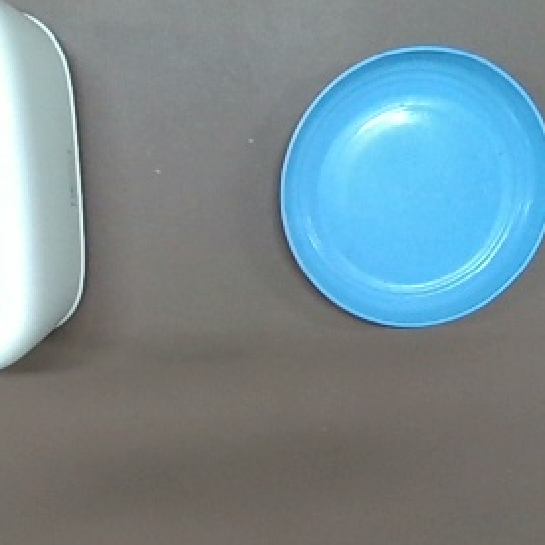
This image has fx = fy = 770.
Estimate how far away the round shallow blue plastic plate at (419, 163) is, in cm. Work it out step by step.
Real size ≈ 19.7 cm
Edges: (418, 48), (418, 326)
Size in pixels = 326 − 48 = 278 px
Distance from the camera = focal length × real size / size in pixels = 770 × 19.7 / 278 = 54.6 cm
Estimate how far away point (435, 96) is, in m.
0.550
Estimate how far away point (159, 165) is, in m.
0.571
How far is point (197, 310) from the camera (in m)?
0.600
